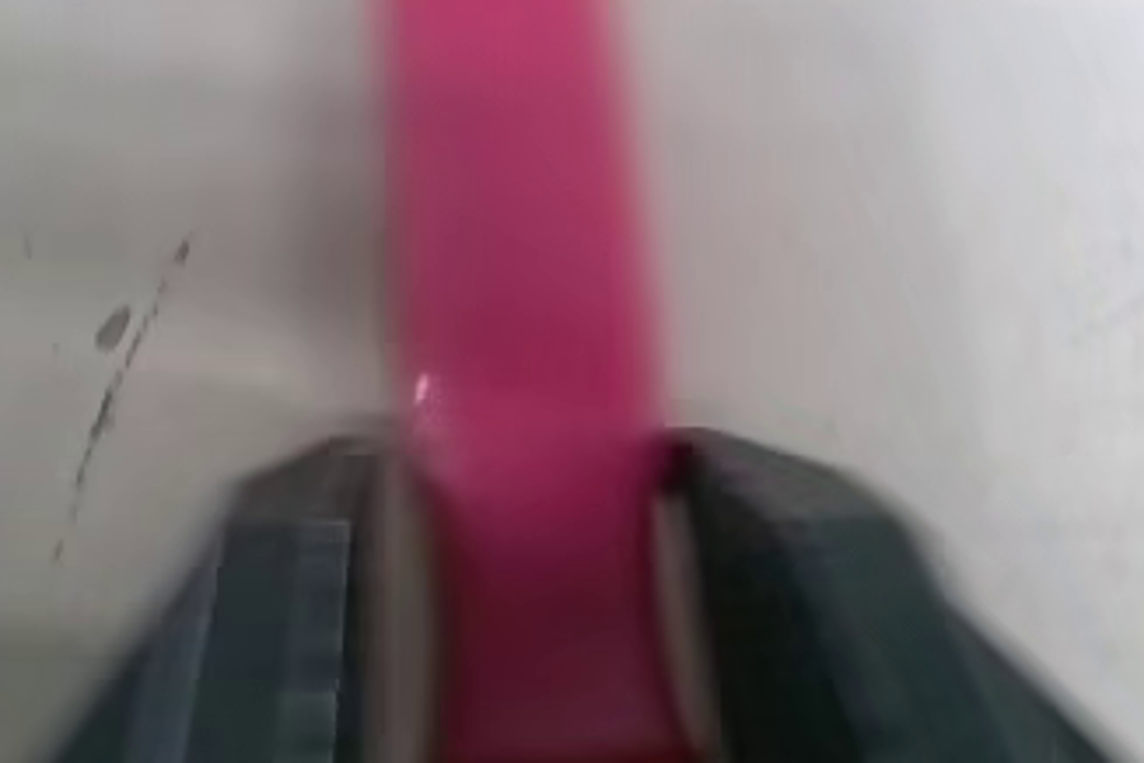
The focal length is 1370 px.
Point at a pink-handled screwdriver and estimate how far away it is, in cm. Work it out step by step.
Pixel: (488, 120)
Edges: (430, 525), (653, 504)
Size in pixels = √((653 - 430)² + (525 - 504)²) = 224 px
True size ≈ 1.6 cm
Distance from the camera = focal length × true size / size in pixels = 1370 × 1.6 / 224 = 9.8 cm
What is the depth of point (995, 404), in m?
0.113
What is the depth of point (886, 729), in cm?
6.5
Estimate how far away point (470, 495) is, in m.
0.098
